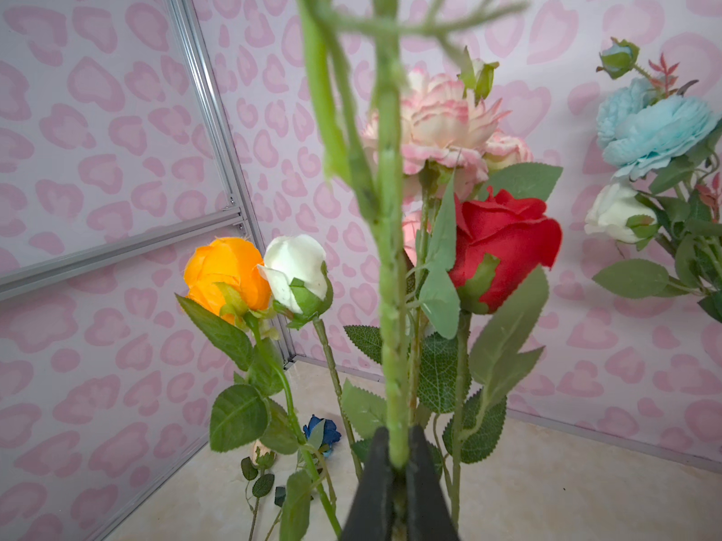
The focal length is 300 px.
To push the blue rose at (x=655, y=134) away from the orange rose at (x=225, y=262), should I put my hand on the right or left side of the blue rose at (x=655, y=134), as seen from the camera? Answer: left
Would pushing the blue rose at (x=655, y=134) to the right, as seen from the camera, move it toward the orange rose at (x=225, y=262)? Answer: no
